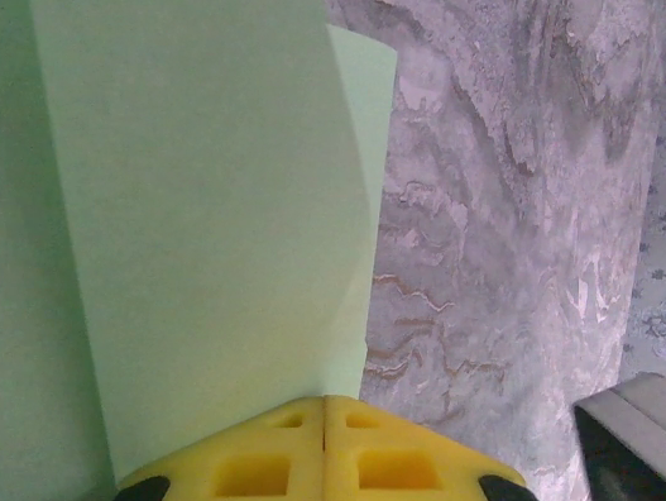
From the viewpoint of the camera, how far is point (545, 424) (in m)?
0.273

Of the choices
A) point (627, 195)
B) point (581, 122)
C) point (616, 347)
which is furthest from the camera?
point (616, 347)

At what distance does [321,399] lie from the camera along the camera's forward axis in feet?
0.289

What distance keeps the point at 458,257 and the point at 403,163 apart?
0.044m

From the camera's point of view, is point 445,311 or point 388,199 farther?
point 445,311

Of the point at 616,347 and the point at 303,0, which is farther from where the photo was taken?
the point at 616,347

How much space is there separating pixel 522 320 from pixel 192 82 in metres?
0.182

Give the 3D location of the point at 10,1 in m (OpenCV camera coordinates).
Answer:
(-0.033, -0.025, 0.048)

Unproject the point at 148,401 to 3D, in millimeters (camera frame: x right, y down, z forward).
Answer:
(-25, 20, 66)

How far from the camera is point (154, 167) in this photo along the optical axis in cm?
6.1

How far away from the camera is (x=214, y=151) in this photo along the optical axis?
67 mm

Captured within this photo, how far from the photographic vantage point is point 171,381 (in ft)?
0.221

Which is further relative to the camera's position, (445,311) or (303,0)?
(445,311)

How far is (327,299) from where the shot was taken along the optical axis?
0.306 ft

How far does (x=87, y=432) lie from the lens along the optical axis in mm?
62

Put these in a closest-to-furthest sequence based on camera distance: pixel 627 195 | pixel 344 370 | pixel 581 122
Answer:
pixel 344 370 < pixel 581 122 < pixel 627 195

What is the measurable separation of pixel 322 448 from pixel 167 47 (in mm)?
58

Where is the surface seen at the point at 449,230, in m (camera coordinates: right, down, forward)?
(0.032, -0.006, 0.139)

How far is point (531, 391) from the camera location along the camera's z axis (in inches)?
9.43

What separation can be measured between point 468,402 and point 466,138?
90 millimetres

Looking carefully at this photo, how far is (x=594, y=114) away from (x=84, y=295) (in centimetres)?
26.9

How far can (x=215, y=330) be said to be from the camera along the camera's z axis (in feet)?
0.236

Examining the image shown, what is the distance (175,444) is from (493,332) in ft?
0.452
